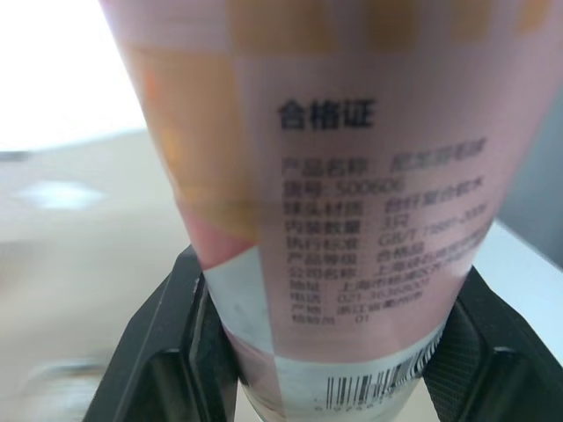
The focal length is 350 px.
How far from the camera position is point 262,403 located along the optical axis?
69 mm

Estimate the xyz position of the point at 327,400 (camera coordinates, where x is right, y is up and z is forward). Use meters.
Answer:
(0.008, -0.033, 0.060)

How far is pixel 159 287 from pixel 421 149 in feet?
0.17

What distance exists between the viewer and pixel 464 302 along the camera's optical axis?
63 millimetres

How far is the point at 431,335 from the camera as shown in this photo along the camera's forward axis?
6.1 cm

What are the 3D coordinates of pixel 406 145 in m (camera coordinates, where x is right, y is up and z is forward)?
(0.016, 0.008, 0.043)

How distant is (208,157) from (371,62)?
24 mm

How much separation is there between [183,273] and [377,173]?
1.70 inches

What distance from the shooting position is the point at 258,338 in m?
0.06

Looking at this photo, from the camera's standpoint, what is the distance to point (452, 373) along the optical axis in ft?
0.21

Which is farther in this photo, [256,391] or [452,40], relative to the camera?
[256,391]

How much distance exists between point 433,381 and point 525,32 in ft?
0.21

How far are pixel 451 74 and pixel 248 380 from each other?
62mm

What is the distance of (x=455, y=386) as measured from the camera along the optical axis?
0.06 metres

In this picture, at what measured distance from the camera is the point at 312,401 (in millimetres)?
61

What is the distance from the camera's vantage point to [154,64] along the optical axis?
0.04 metres

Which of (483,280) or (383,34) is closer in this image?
(383,34)

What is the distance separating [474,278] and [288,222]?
0.04 metres

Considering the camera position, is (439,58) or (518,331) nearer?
(439,58)

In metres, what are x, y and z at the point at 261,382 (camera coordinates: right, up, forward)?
(-0.004, -0.032, 0.064)

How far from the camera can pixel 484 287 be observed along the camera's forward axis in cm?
6.7
